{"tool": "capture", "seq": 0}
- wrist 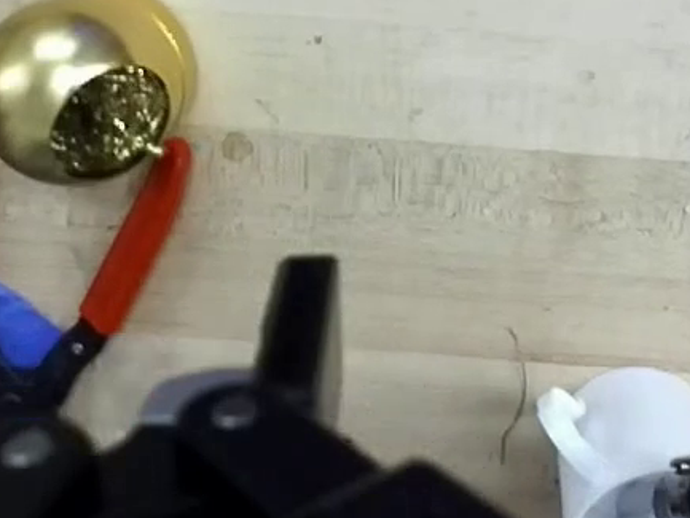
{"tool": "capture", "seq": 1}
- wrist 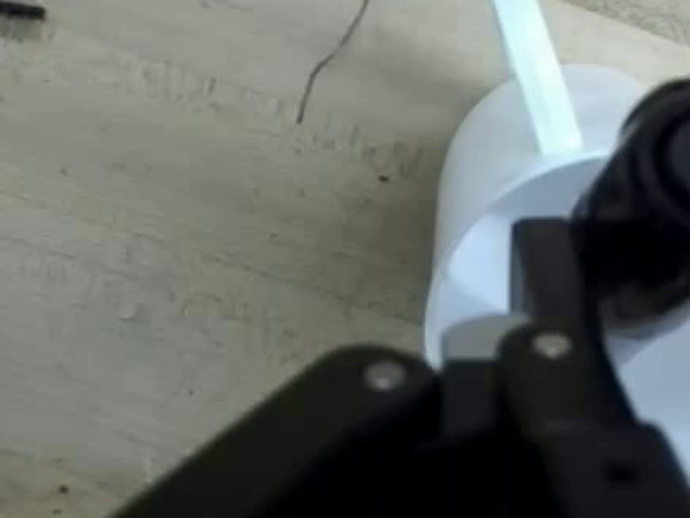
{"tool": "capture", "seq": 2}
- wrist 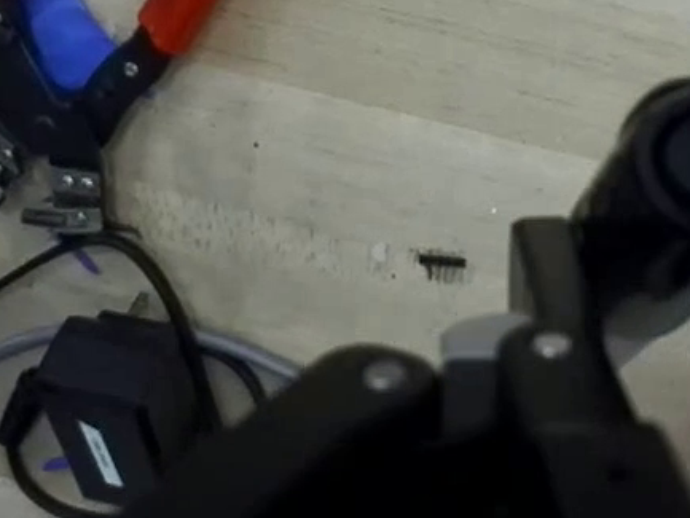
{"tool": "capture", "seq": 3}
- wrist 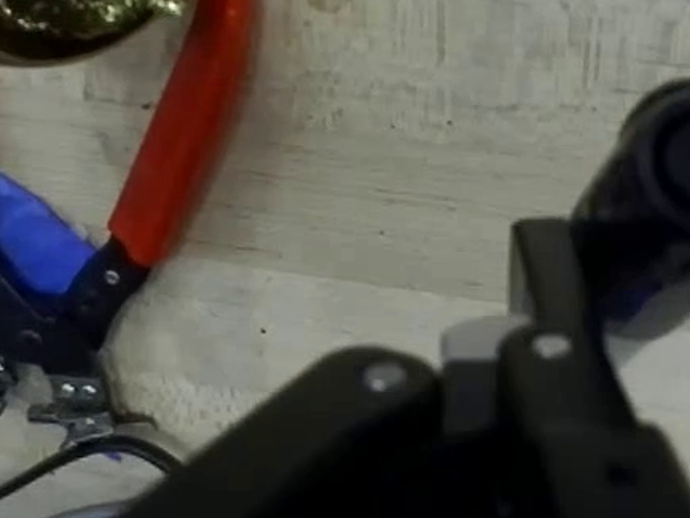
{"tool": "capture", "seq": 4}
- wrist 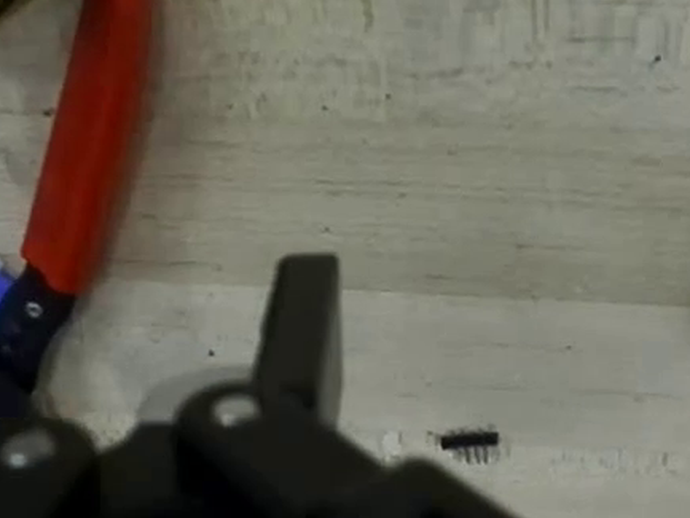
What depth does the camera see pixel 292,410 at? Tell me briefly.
Roughly 4.7 inches from the viewpoint.
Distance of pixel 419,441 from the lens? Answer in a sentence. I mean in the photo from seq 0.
It's 19.8 inches away.
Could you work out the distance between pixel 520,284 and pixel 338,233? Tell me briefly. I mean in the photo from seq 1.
Best guess: 5.8 inches.
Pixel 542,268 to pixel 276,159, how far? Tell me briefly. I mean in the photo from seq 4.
Straight line: 2.6 inches.
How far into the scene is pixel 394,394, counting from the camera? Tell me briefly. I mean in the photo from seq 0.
Roughly 19.5 inches.
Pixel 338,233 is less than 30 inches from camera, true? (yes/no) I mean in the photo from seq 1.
Yes
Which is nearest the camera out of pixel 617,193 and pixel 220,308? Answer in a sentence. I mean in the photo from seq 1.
Pixel 617,193 is the nearer one.
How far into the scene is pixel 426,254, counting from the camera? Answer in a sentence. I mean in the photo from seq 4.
The camera is 10.7 inches from pixel 426,254.
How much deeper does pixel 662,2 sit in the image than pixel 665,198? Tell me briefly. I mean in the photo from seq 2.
Looks like 6.8 inches.
